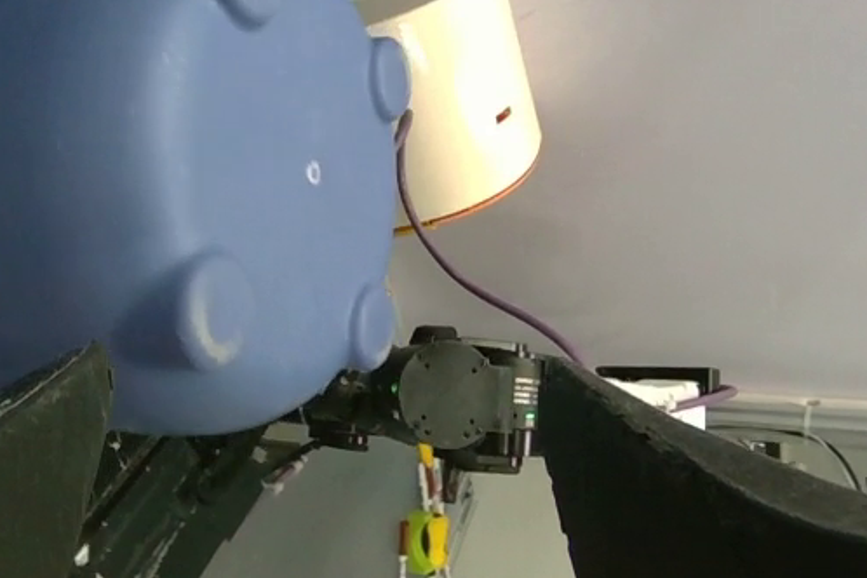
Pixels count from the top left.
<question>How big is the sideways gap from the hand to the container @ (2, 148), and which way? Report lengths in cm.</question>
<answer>left 9.7 cm</answer>
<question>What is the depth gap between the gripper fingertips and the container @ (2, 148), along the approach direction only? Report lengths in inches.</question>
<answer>around 3.5 in</answer>
